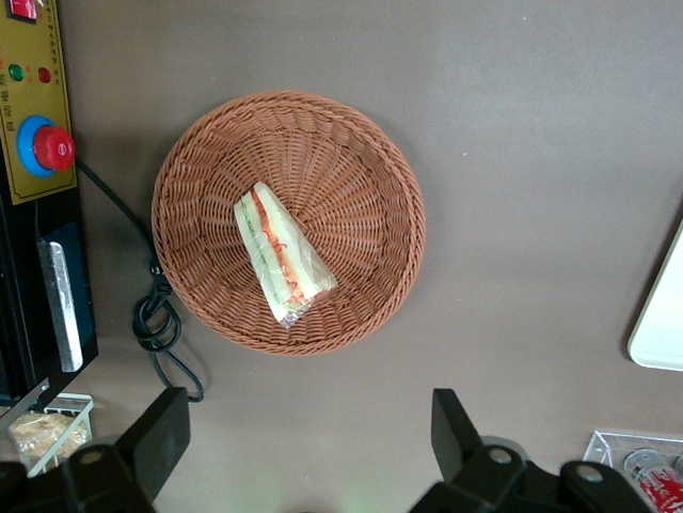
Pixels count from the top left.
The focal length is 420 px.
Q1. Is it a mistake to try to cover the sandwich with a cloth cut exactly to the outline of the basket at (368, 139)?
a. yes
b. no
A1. b. no

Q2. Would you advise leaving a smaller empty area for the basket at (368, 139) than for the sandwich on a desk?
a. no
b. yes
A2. a. no

